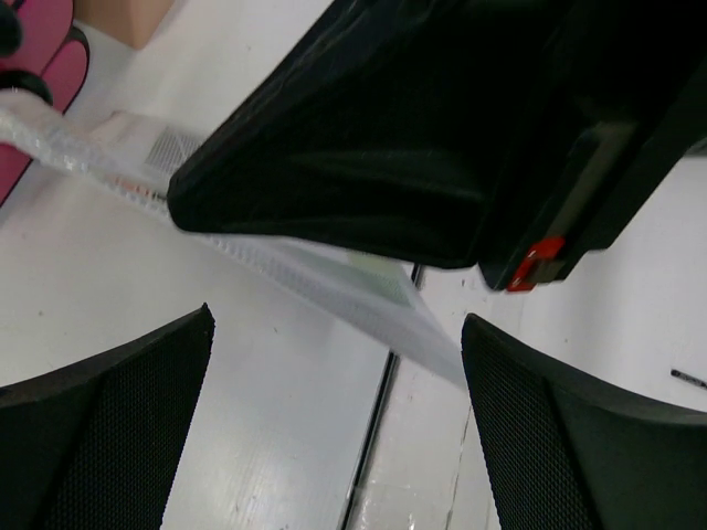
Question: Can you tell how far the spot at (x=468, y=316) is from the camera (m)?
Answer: 0.149 m.

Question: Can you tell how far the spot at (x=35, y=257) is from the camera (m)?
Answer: 0.330 m.

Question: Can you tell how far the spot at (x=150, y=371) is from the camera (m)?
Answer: 0.105 m.

